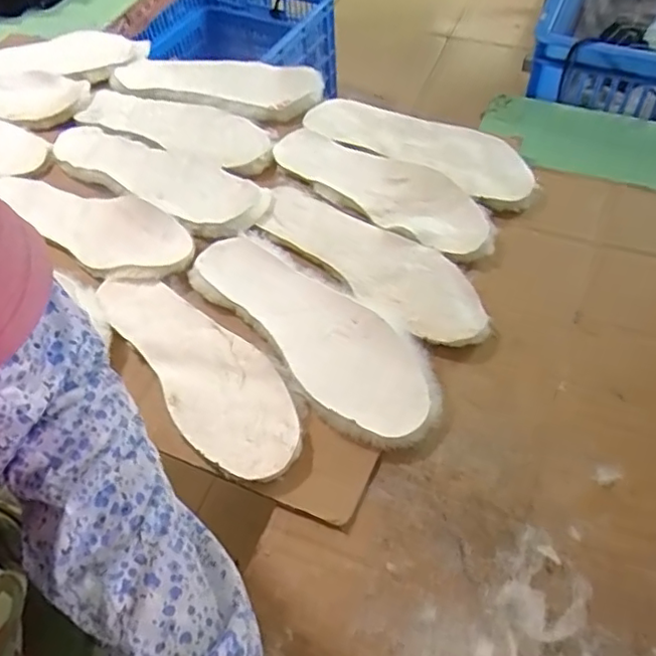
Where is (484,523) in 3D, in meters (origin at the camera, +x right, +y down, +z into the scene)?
(0.120, 0.150, 0.463)

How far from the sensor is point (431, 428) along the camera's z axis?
507 millimetres

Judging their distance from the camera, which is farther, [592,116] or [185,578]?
[592,116]

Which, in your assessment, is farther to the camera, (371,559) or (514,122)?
(514,122)

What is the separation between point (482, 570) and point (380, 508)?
0.287 feet

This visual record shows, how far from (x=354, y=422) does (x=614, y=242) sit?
1.117 ft

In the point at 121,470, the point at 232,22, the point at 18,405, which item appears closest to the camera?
the point at 18,405

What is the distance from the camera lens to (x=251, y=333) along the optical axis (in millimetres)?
576

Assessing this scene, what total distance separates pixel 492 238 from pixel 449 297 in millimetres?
86

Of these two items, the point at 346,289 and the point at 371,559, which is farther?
the point at 346,289

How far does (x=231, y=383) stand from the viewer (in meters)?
0.54

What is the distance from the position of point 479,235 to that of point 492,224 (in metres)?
0.02

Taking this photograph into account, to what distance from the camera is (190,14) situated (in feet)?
5.89

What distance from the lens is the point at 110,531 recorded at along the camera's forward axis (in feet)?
1.06

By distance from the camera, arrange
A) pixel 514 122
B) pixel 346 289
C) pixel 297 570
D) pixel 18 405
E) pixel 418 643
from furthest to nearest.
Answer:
pixel 514 122, pixel 346 289, pixel 297 570, pixel 418 643, pixel 18 405

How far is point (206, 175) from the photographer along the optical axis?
69.7 centimetres

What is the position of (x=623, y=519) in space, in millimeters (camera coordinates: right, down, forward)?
(223, 145, 455)

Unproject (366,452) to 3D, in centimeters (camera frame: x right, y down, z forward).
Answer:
(3.2, 10.4, 50.5)

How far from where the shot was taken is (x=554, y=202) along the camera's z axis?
0.67m

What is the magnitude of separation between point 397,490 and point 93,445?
9.86 inches

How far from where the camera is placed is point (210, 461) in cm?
49.1

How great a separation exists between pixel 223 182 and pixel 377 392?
321 mm

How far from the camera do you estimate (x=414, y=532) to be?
0.46 meters
